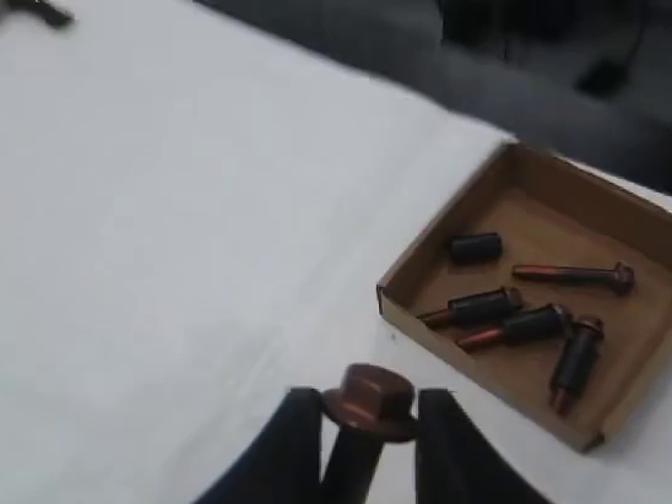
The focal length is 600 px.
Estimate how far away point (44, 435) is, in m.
0.366
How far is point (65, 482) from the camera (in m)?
0.351
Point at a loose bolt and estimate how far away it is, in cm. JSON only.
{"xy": [576, 276], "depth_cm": 39.4}
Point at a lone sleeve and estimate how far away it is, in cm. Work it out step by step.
Location: (476, 245)
Opposite edges: (449, 252), (502, 245)
Apparent size = sqrt((502 - 449)^2 + (252 - 245)^2) = 53 px
True size: about 3.5 cm
Distance from the camera = focal length * true size / apparent size = 600 * 3.5 / 53 = 39.6 cm
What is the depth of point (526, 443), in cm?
35.1
